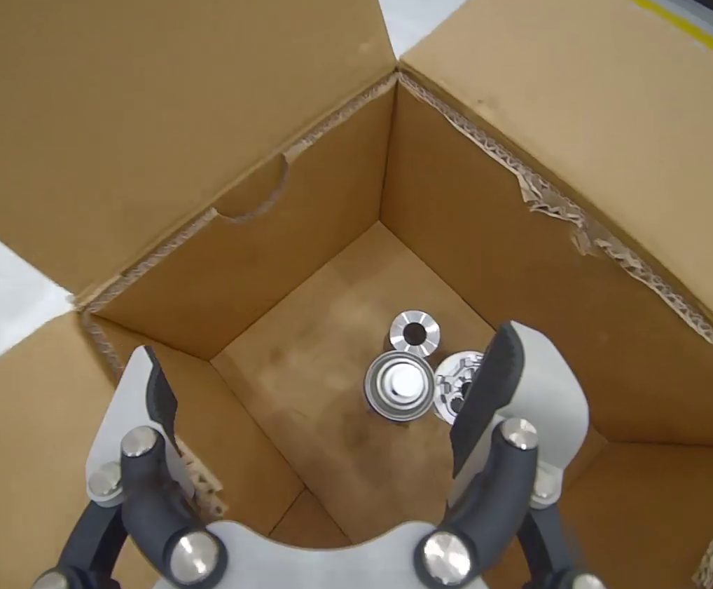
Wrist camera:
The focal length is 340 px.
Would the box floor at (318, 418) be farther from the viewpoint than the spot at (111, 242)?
yes
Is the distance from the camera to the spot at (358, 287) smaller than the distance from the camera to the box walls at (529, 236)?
no
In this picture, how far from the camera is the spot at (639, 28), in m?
0.194
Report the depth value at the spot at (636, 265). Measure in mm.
173
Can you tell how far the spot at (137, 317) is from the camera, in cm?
19.7
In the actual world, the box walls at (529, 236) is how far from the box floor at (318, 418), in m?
0.216
